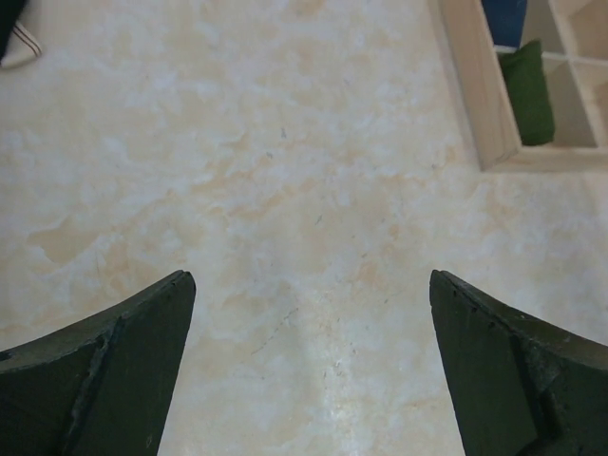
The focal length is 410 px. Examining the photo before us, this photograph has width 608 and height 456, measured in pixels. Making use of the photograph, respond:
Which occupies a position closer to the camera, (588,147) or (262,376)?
(262,376)

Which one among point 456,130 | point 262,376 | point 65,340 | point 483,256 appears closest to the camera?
point 65,340

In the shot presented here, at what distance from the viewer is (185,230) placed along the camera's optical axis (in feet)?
1.02

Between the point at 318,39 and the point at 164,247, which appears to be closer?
the point at 164,247

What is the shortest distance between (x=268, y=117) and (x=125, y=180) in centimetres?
12.9

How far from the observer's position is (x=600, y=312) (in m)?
0.42

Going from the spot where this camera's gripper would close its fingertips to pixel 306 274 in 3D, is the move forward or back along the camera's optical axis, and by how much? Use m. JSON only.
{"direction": "forward", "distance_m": 0.182}

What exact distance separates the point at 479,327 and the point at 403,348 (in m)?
0.25

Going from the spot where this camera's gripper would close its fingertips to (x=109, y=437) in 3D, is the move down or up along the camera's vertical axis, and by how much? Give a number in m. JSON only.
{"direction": "down", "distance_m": 0.026}

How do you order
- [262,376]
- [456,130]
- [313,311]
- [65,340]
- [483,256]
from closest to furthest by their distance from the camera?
1. [65,340]
2. [262,376]
3. [313,311]
4. [483,256]
5. [456,130]

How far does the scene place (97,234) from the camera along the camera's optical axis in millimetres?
290

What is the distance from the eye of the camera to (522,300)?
1.293 feet

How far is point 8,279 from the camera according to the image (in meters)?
0.27

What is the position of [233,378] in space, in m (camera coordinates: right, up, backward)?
(-0.050, -0.107, -0.293)

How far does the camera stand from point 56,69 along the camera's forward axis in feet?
1.02

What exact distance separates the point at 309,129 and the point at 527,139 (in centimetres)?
21.9

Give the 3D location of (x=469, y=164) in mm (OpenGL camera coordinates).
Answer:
(170, 65, -417)

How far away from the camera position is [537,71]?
39.8 centimetres

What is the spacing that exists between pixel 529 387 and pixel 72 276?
28.2 cm

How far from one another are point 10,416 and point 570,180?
53.8cm

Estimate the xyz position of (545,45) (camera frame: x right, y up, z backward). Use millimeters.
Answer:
(275, 208, -458)

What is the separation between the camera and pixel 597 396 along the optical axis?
6.0 cm

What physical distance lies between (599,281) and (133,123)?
488 mm

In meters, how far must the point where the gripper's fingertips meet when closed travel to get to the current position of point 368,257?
0.21

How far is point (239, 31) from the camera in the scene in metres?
0.37

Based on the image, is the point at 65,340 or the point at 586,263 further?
the point at 586,263

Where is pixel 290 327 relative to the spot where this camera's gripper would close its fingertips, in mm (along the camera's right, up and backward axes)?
(-13, -57, -167)
